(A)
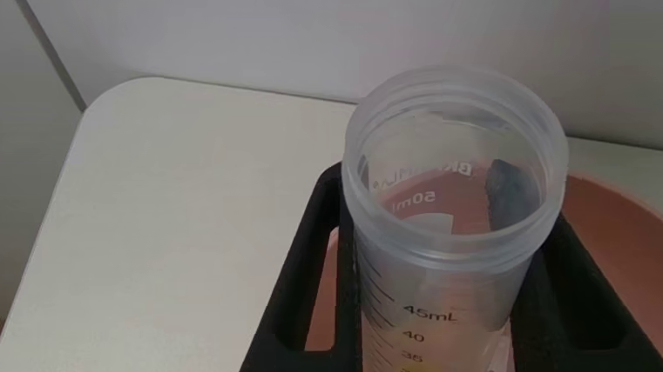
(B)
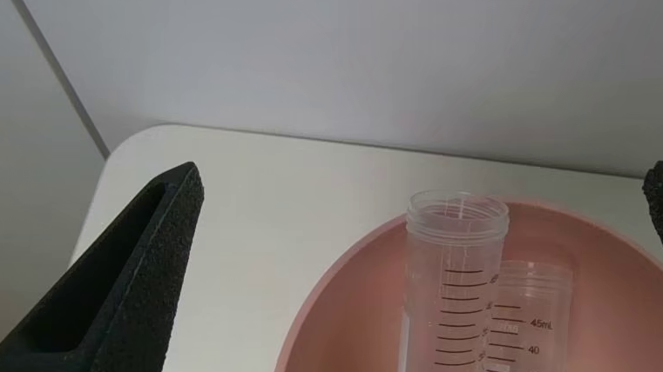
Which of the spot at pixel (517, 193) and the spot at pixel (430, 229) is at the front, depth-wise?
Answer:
the spot at pixel (430, 229)
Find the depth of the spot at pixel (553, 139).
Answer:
26.7 cm
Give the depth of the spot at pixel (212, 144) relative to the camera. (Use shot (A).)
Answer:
25.5 cm
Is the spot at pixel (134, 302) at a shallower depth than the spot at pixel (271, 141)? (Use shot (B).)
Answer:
yes
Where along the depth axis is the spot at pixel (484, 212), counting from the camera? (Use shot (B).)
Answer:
19.2 cm
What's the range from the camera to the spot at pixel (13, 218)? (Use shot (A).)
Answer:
46.4 cm
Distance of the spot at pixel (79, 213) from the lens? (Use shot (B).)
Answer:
39.7 cm
